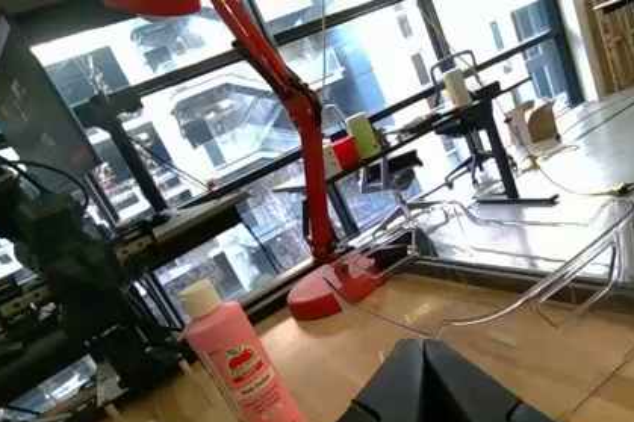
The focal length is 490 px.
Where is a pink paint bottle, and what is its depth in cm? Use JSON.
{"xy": [221, 335], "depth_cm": 38.1}
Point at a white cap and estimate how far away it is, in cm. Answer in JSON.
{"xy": [200, 300], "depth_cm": 38.5}
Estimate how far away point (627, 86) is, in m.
4.87
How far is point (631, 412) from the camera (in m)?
0.31
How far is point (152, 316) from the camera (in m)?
0.72
